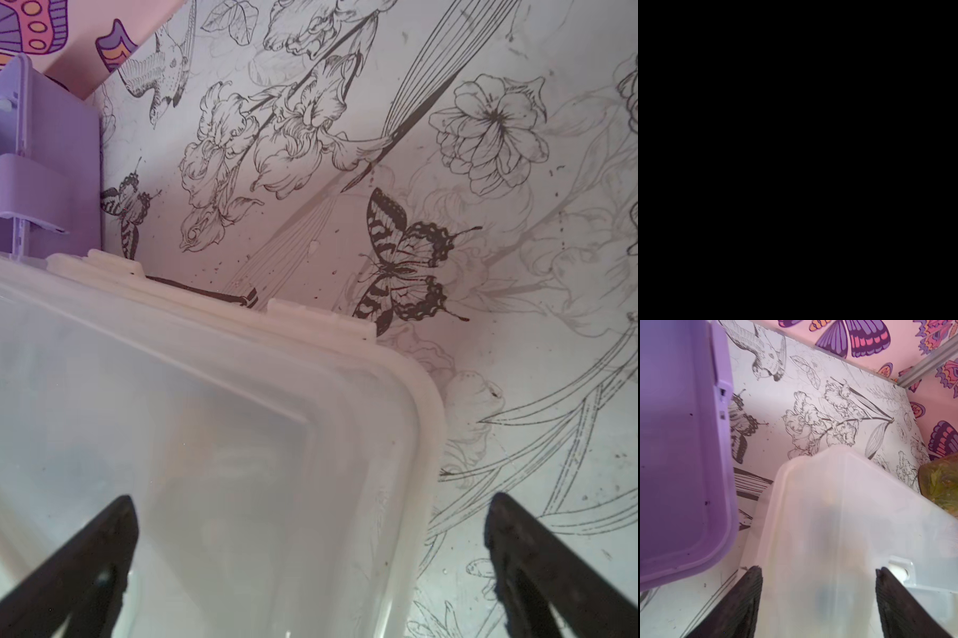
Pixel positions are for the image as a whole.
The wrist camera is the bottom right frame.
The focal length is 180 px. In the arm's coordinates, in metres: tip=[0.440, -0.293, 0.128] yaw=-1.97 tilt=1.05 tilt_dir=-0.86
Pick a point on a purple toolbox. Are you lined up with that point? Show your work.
Purple toolbox: at (643, 444)
Going straight down, the gripper lands at: (751, 569)
Offset right in the image ≈ -0.107 m
Offset up in the image ≈ 0.094 m
Image right, in the arm's axes = (cos(yaw), sin(yaw)) = (cos(-1.97), sin(-1.97)) = (-0.389, -0.921)
Image up, in the arm's axes = (-sin(yaw), cos(yaw)) = (0.921, -0.389)
Move = offset right × image right + offset up × image up = -0.107 × (-0.389, -0.921) + 0.094 × (0.921, -0.389) = (0.128, 0.062) m
Goal = tip + move = (0.440, -0.293) + (0.128, 0.062) = (0.568, -0.231) m
Length of the move = √(0.128² + 0.062²) = 0.142 m
Lined up (within 0.02 m)? 0.142 ≥ 0.02, so no
